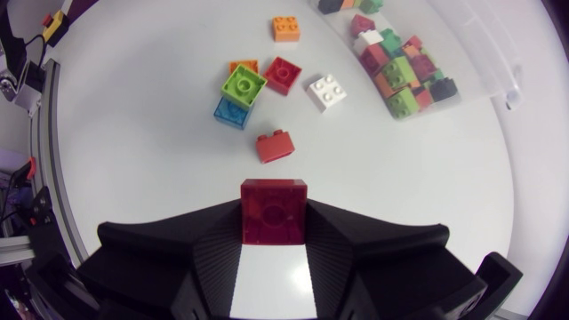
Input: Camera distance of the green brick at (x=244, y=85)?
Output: 18.8 centimeters
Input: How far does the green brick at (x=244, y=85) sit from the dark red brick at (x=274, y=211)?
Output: 13.5 centimeters
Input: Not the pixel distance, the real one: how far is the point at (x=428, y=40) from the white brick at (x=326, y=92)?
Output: 12.4 centimeters
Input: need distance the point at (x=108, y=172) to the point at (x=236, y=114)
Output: 18.4 centimeters
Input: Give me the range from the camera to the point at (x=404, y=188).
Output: 21.8 centimeters
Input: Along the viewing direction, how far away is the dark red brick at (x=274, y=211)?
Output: 9.3 centimeters
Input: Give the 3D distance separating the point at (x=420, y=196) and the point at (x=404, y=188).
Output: 3.4 centimeters
